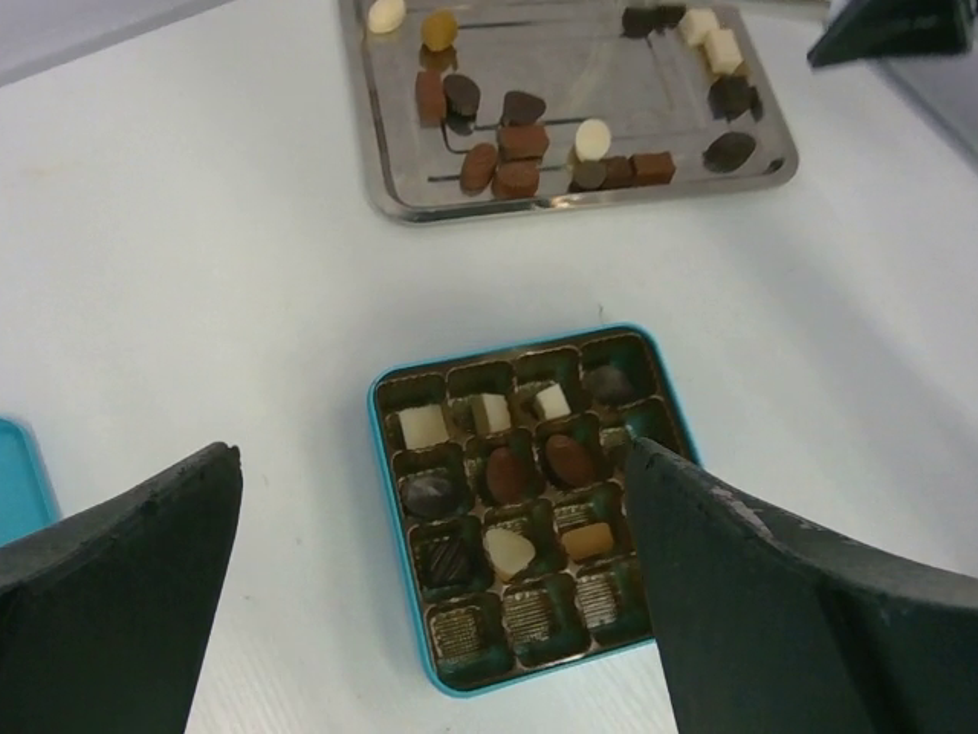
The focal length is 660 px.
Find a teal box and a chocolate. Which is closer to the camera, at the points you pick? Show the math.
Teal box: at (480, 474), depth: about 40.9 cm
Chocolate: at (728, 153), depth: about 52.4 cm
Comparison: 40.9 < 52.4
Closer: teal box
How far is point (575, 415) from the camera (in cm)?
40.8
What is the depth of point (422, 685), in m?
0.38
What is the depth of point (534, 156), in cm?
51.5
